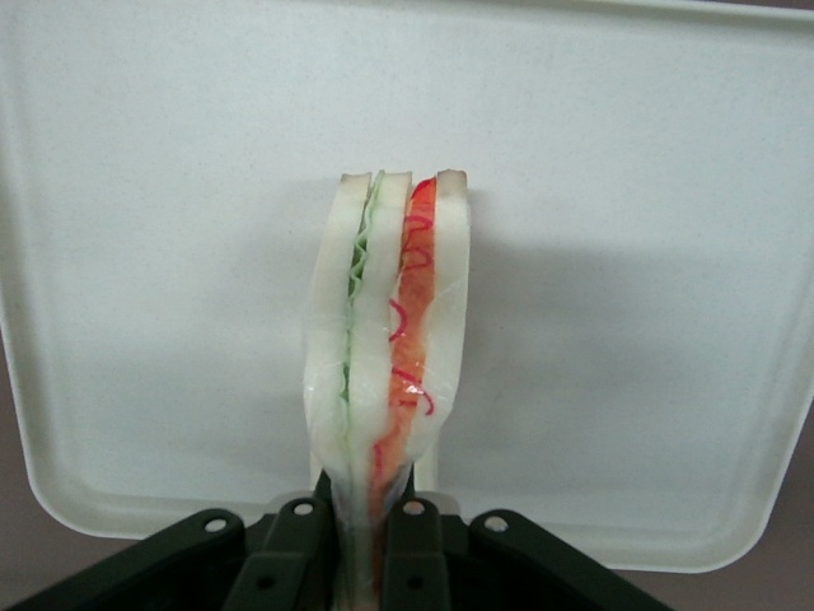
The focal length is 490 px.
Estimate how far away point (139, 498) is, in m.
0.262
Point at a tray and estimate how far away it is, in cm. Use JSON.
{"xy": [636, 255], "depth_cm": 22.1}
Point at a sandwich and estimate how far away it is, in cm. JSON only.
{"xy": [388, 383], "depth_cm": 12.8}
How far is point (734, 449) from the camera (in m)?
0.252
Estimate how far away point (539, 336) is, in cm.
23.3
